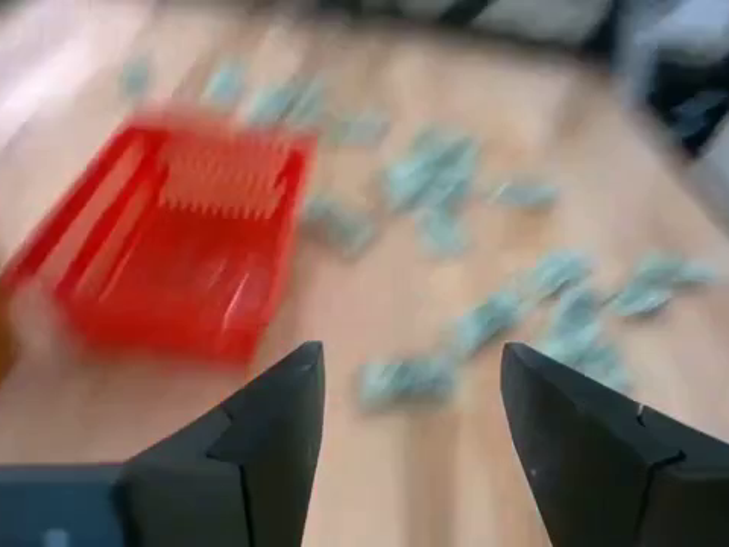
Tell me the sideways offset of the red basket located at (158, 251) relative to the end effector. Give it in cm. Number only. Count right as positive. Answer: -11.6
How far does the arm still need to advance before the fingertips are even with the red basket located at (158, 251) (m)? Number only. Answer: 0.138
